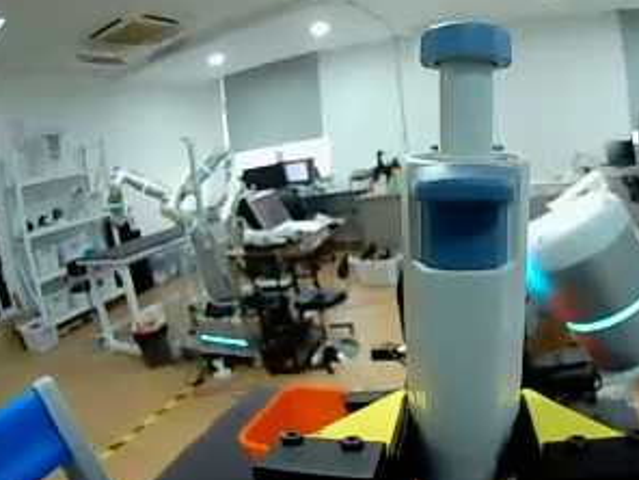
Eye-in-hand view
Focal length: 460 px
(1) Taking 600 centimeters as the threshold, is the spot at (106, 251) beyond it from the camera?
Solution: No
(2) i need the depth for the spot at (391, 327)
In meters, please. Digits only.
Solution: 2.978
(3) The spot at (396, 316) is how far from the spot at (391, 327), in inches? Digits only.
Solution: 7.4
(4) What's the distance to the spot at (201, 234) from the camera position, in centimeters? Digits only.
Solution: 299.2
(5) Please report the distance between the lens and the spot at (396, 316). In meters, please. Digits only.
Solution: 3.151
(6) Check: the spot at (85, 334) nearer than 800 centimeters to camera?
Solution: Yes
